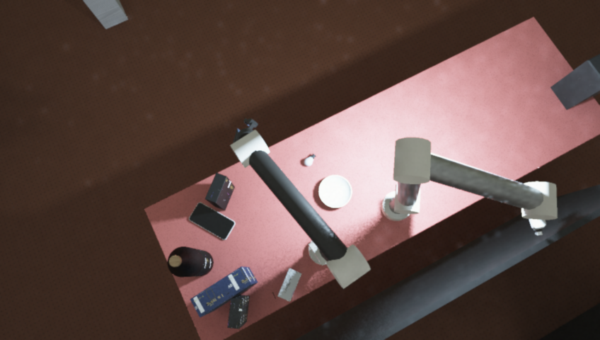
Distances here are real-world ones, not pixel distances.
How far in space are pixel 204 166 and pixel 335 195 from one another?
957mm

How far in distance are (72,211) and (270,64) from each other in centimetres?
131.5

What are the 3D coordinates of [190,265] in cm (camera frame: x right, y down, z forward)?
(-31.3, 27.3, 117.1)

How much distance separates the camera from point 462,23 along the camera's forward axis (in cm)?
239.5

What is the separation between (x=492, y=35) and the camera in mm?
2376

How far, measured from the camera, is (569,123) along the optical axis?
5.083 feet

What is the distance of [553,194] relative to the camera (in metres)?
1.04

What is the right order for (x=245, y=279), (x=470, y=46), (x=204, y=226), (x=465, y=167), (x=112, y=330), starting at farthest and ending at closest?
(x=470, y=46) > (x=112, y=330) > (x=204, y=226) > (x=245, y=279) > (x=465, y=167)

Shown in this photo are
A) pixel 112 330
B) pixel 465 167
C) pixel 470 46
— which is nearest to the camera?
pixel 465 167

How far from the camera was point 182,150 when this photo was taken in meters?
2.20

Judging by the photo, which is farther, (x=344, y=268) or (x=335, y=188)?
(x=335, y=188)

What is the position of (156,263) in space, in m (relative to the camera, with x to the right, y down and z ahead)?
(-0.722, 0.469, 2.060)

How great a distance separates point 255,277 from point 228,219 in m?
0.22

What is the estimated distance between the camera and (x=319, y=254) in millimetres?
1209

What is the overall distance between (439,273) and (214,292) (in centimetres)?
96.6

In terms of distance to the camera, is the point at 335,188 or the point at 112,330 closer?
the point at 335,188

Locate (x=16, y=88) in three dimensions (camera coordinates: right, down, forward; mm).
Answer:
(-1584, -457, 2286)

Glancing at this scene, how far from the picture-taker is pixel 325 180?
57.69 inches

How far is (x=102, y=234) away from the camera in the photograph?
6.867 feet

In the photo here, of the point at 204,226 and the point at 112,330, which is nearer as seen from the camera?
the point at 204,226

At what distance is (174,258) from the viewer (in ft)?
3.67

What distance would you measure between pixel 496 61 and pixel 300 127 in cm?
101.2

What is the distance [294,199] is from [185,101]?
4.711 ft
